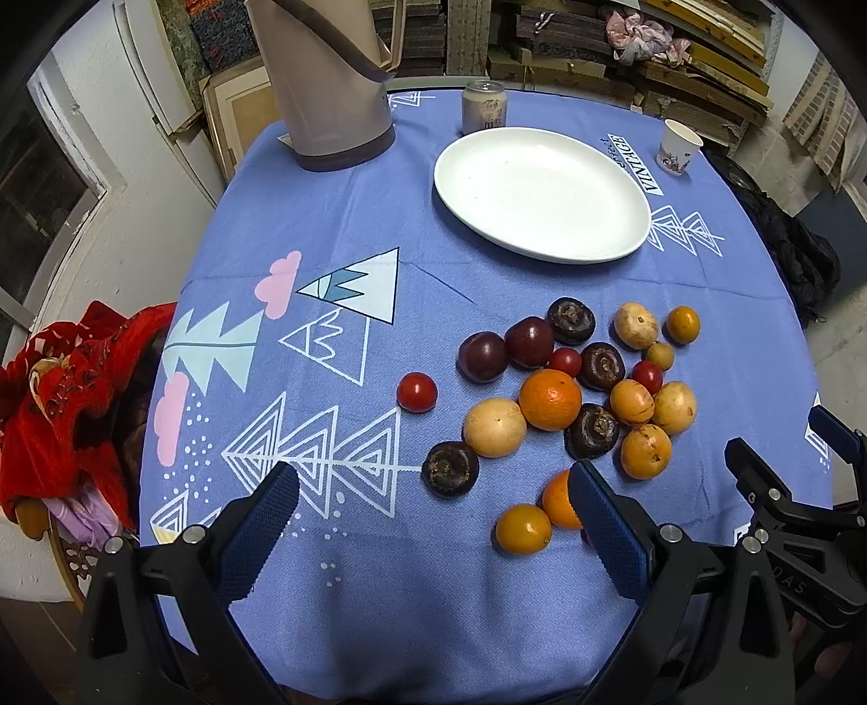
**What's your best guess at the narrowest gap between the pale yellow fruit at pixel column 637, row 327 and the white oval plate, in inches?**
1.7 inches

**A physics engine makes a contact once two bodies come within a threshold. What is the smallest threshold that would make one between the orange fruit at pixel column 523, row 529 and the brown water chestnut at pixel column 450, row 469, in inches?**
1.2 inches

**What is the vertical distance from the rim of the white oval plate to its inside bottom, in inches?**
1.2 inches

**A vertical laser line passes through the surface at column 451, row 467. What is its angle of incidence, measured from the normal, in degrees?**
9°

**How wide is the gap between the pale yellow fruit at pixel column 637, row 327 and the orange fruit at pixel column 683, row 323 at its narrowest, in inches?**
1.0 inches

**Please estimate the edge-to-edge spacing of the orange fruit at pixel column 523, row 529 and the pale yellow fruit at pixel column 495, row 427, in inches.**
1.5 inches

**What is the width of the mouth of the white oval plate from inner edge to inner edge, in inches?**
9.6 inches

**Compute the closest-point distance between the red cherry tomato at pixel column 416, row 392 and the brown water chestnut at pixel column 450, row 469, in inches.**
1.1 inches

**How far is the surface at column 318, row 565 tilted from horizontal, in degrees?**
0°

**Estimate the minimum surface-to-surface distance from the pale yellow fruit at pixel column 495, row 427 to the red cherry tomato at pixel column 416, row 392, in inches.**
1.0 inches

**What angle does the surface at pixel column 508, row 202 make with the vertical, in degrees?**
89°

